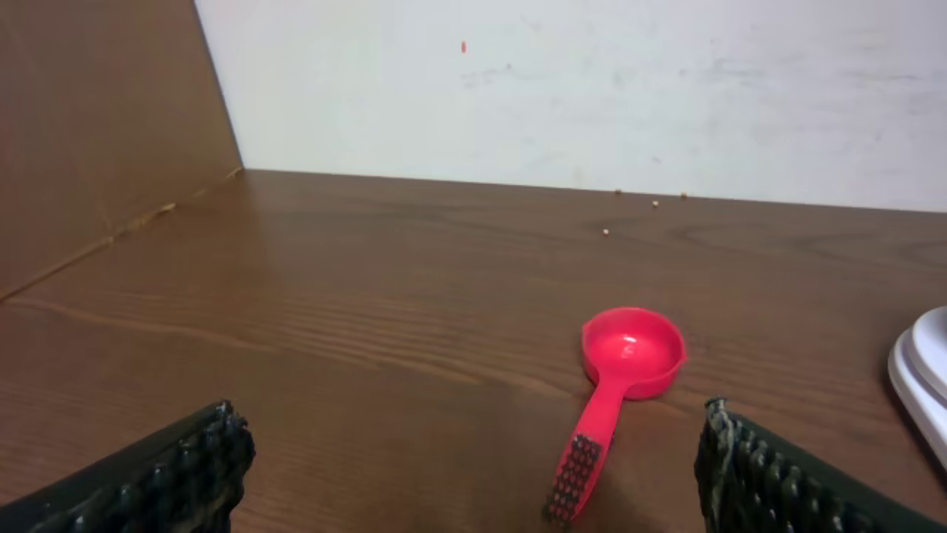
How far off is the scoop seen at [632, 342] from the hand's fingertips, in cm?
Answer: around 26.5 centimeters
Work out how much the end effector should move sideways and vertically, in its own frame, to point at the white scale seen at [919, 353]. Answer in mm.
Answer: right 266 millimeters / down 100 millimeters
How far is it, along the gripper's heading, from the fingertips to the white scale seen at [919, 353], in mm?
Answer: around 164 millimeters
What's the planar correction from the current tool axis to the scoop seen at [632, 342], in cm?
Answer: right 10.9 centimeters / down 12.3 centimeters
